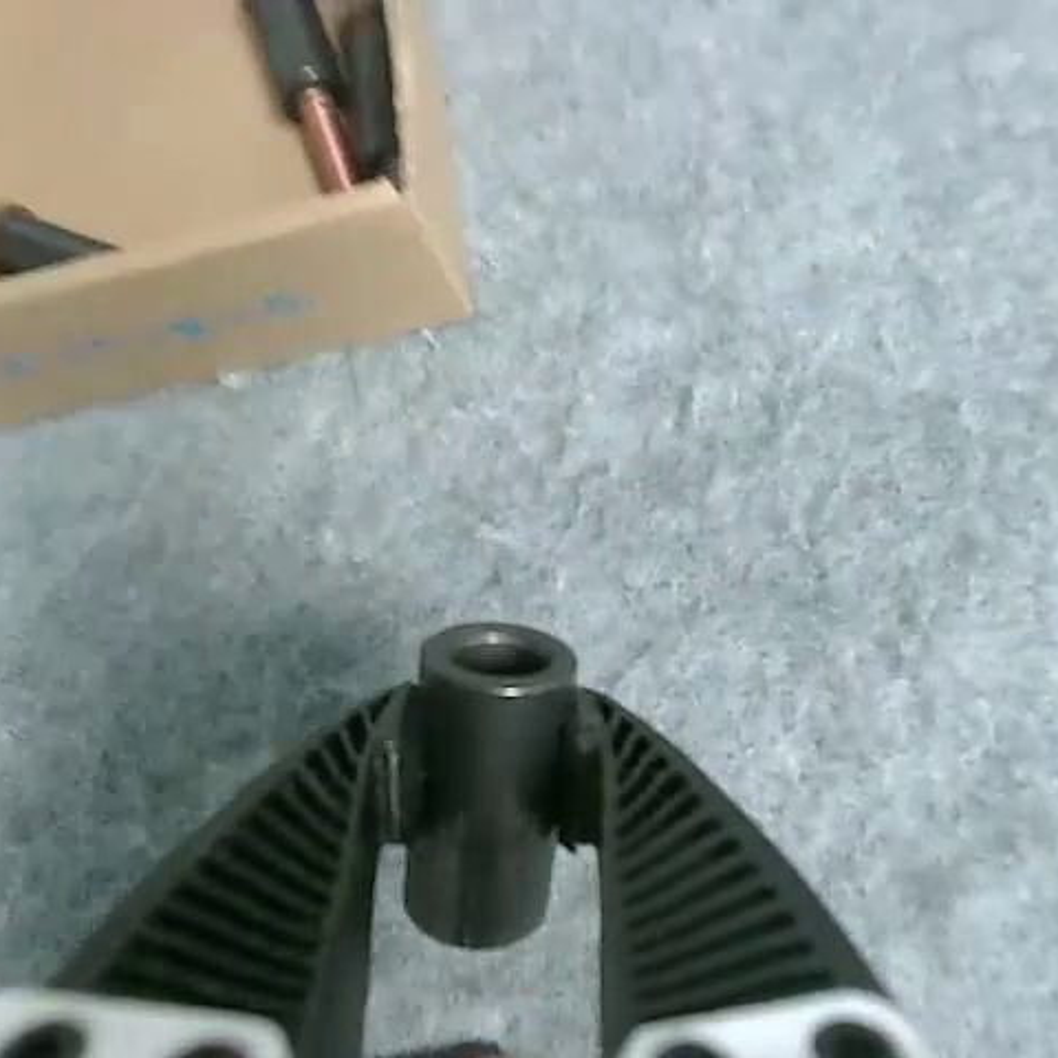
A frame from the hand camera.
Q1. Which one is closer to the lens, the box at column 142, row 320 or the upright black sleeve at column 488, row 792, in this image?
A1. the upright black sleeve

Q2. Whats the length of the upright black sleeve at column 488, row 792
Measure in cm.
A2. 4.2cm

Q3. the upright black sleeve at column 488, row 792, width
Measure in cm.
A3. 2.3cm

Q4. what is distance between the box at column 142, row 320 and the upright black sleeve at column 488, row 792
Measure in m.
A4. 0.150m

